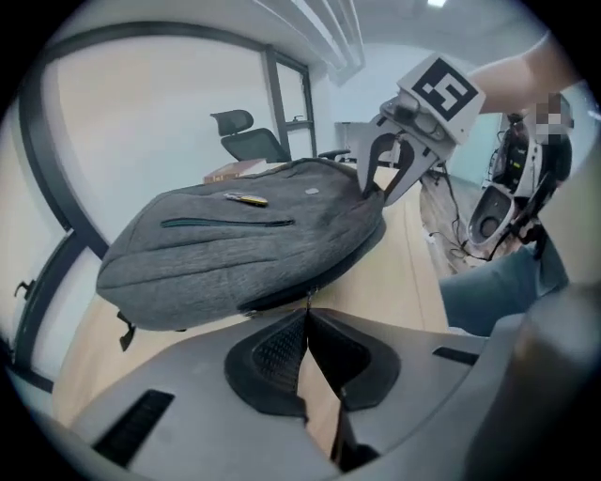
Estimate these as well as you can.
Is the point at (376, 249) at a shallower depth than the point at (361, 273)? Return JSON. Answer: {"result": false}
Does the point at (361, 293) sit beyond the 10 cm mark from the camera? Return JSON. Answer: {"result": true}
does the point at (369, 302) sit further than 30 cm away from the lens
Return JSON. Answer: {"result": false}
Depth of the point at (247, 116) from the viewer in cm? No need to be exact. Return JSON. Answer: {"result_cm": 76}
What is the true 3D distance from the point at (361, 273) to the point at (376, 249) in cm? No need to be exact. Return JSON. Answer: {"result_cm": 5}
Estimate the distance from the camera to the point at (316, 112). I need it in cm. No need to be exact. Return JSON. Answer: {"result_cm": 162}
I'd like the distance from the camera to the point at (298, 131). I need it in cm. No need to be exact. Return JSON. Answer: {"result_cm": 150}
